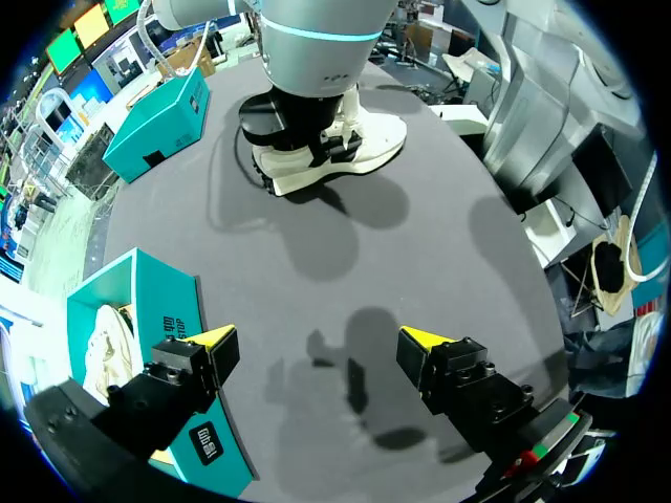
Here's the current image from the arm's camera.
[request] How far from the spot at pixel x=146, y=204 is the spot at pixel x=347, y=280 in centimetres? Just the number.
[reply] 52.5
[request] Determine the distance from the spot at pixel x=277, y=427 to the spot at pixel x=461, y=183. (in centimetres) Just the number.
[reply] 52.2
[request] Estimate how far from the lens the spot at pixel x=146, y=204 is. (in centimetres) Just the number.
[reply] 41.5
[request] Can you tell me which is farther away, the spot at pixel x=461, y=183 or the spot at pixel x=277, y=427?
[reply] spot at pixel x=461, y=183
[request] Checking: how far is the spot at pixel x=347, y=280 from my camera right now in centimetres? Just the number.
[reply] 31.4
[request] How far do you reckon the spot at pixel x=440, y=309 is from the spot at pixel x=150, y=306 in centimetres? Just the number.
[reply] 39.1
